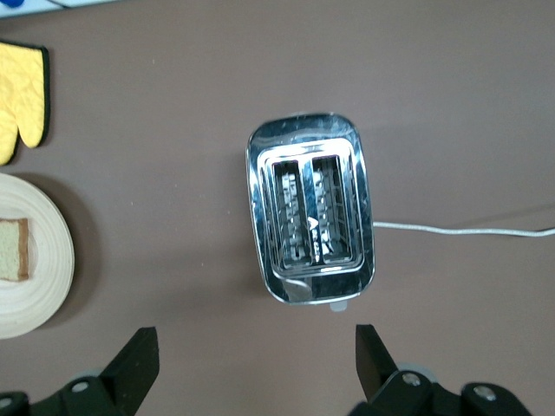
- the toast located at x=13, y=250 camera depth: 618 millimetres
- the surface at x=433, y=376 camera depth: 626 millimetres
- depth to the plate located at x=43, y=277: 614 millimetres
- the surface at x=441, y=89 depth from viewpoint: 592 millimetres
